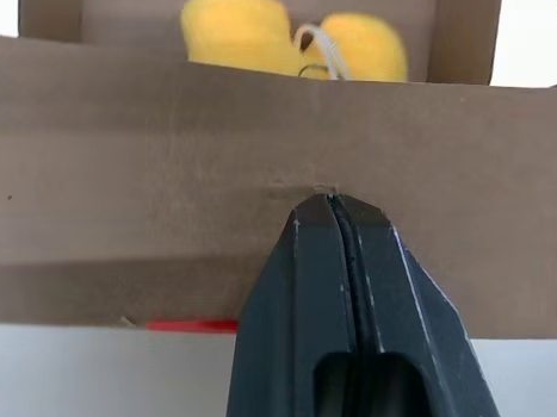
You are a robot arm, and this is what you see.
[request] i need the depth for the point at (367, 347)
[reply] 5.9 cm.
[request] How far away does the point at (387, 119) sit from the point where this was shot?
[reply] 10.1 cm.
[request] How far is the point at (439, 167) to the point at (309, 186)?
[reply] 2.9 cm.
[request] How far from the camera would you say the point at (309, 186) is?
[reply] 10.2 cm.
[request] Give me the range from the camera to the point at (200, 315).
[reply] 9.8 cm.
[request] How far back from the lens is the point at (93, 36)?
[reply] 21.4 cm.
